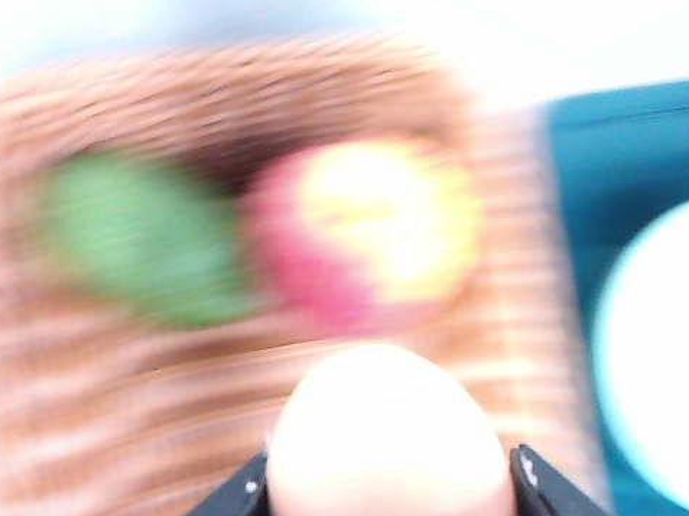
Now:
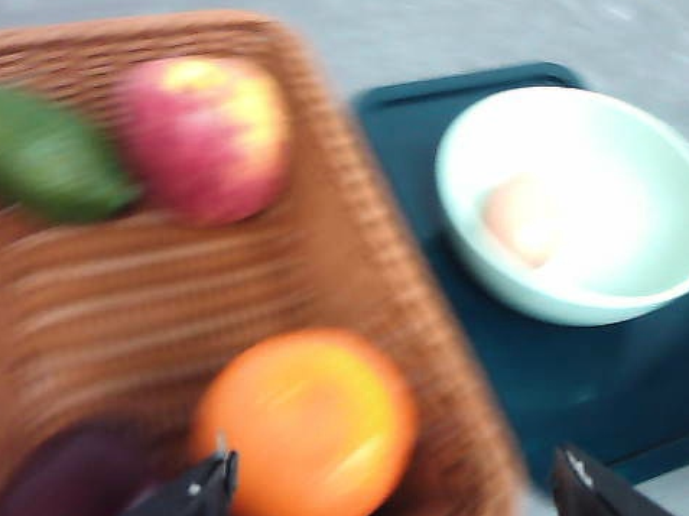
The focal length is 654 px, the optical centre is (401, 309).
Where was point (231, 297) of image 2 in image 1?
hidden
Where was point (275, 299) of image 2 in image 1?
hidden
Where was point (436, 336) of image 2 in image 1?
out of view
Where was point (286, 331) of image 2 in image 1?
hidden
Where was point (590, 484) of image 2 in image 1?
on the gripper
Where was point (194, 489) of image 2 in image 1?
on the gripper
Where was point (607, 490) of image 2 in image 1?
on the gripper
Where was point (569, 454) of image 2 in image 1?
on the gripper
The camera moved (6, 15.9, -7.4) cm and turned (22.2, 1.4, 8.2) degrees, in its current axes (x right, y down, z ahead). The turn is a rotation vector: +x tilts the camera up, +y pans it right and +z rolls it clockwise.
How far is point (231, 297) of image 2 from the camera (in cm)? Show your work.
Match in image 1: hidden, so can't triangulate
Depth ≈ 31.6 cm
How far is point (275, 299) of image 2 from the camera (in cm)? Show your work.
Match in image 1: hidden, so can't triangulate
Depth ≈ 32.0 cm
